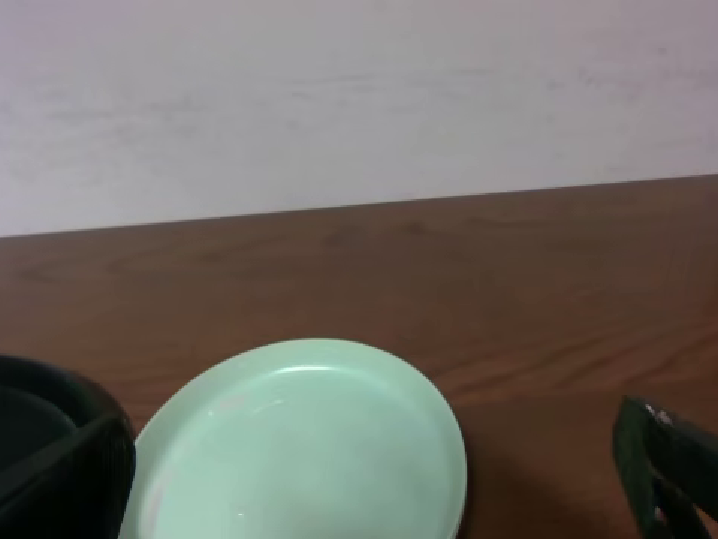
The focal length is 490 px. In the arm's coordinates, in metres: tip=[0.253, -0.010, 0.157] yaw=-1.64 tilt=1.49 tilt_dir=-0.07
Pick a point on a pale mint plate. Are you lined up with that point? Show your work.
Pale mint plate: pixel (301, 448)
Where the gripper would land if lowered straight down: below the picture
Error right in the picture ≈ -0.046 m
Error up in the picture ≈ 0.139 m
Picture right, in the arm's axes = (cos(yaw), sin(yaw)) = (cos(-1.64), sin(-1.64)) = (-0.069, -0.998)
Picture up, in the arm's axes = (-sin(yaw), cos(yaw)) = (0.998, -0.069)
Move = error right · picture right + error up · picture up = -0.046 · (-0.069, -0.998) + 0.139 · (0.998, -0.069) = (0.142, 0.036) m
Target = tip + move = (0.253, -0.010) + (0.142, 0.036) = (0.395, 0.026) m
Length of the move = √(0.142² + 0.036²) = 0.146 m
Lined up (within 0.02 m)? 0.146 ≥ 0.02, so no
